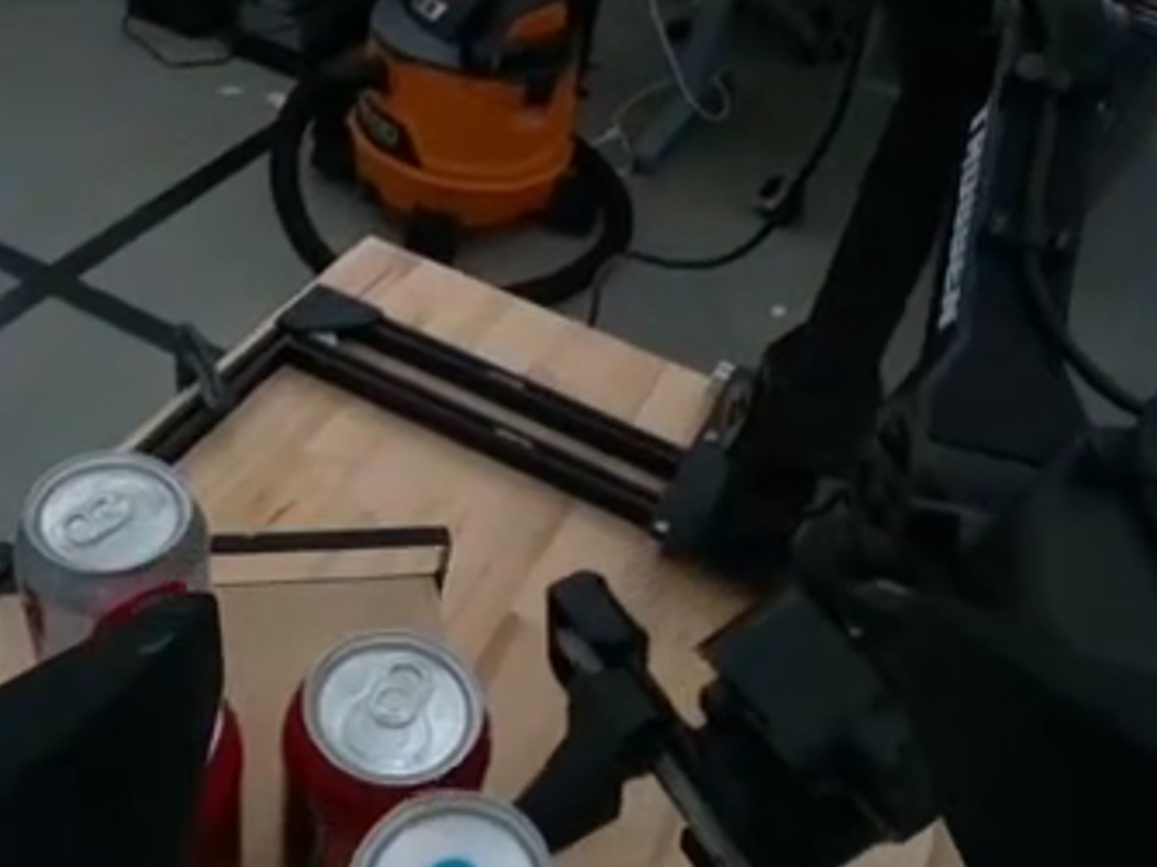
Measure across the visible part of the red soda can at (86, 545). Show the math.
Real size ≈ 6.1 cm
Opposite edges: (17, 576), (191, 500)
Apparent size = √((191 - 17)² + (576 - 500)²) = 190 px
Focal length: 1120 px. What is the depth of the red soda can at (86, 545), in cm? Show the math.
Depth = focal length × real size / apparent size = 1120 × 6.1 / 190 = 36.0 cm
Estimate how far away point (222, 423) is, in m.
0.800
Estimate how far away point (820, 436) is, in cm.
67.0
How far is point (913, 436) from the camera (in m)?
0.383
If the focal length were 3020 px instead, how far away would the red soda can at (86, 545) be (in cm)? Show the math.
Depth = focal length × real size / apparent size = 3020 × 6.1 / 190 = 97.0 cm
